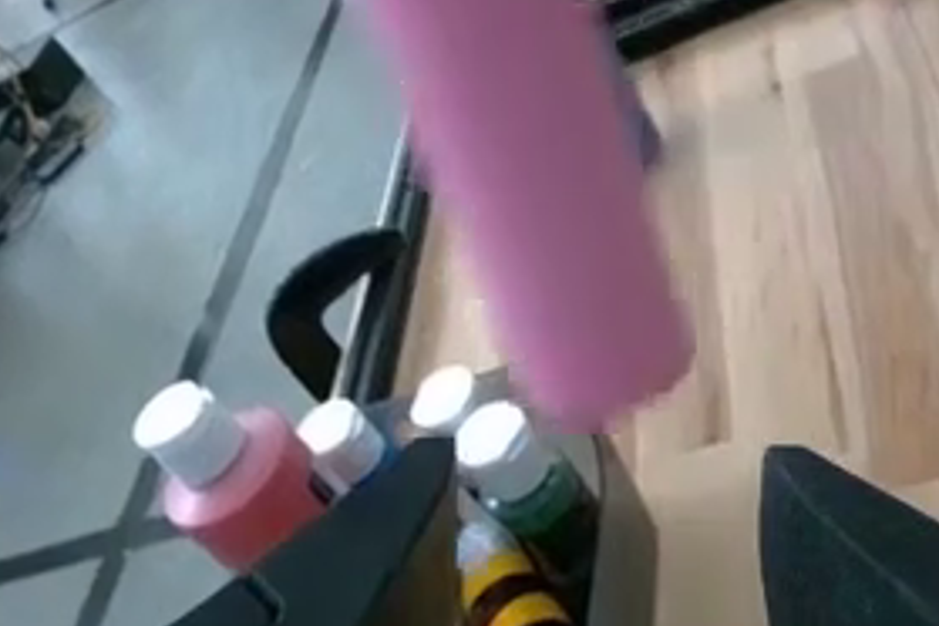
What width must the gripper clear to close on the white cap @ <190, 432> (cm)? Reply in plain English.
The white cap @ <190, 432> has a width of 3.3 cm.
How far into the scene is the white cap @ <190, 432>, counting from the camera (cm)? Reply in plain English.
From the lens, the white cap @ <190, 432> is about 34.9 cm away.
